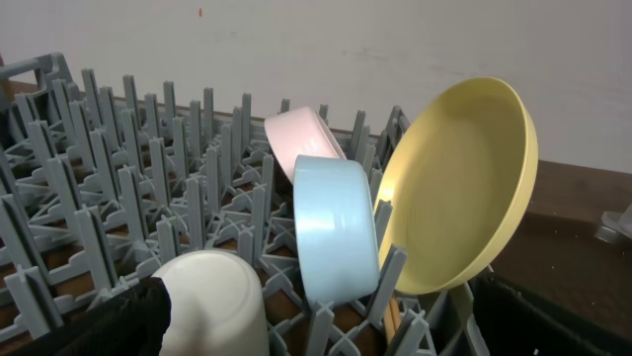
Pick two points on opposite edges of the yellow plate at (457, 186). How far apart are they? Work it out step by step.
True size ≈ 17.1 cm
Opposite edges: (404, 292), (507, 85)
Size in the image = √((507 - 404)² + (292 - 85)²) = 231 px
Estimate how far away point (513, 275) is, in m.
0.35
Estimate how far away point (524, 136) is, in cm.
19.5
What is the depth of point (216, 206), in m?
0.34
